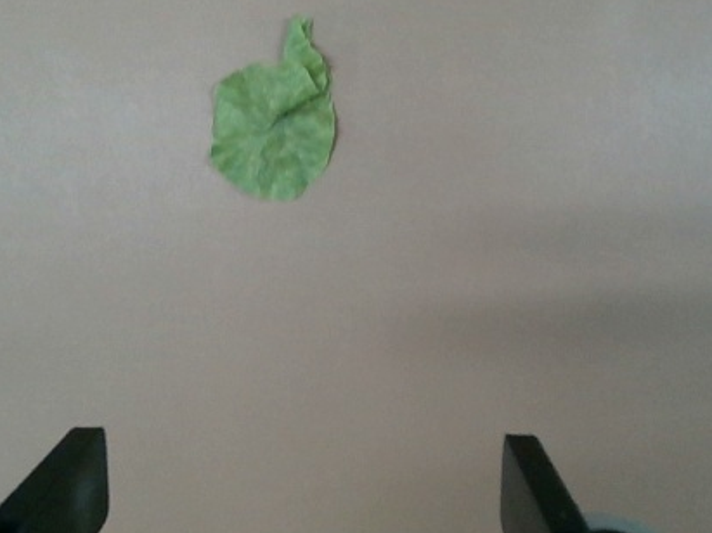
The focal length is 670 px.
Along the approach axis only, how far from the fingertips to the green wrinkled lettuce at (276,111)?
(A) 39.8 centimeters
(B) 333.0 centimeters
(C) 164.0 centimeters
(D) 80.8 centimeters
A
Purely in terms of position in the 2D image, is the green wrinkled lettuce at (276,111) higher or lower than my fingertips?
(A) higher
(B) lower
A
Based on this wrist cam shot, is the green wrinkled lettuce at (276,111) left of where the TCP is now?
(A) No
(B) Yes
B
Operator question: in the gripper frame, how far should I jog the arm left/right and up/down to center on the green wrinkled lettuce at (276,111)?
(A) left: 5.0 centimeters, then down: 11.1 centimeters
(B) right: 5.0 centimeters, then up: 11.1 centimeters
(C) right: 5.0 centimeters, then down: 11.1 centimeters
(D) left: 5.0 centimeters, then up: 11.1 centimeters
D
